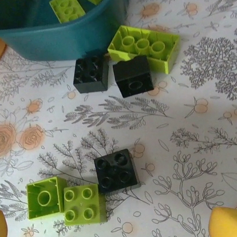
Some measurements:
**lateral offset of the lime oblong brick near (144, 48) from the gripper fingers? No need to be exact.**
right by 0.04 m

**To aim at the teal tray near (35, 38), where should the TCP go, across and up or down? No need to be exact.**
left by 0.07 m, up by 0.07 m

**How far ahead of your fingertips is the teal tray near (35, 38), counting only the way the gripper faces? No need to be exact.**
0.17 m

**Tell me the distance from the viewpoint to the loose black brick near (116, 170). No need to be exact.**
0.19 m

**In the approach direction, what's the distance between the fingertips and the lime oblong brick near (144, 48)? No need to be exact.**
0.16 m

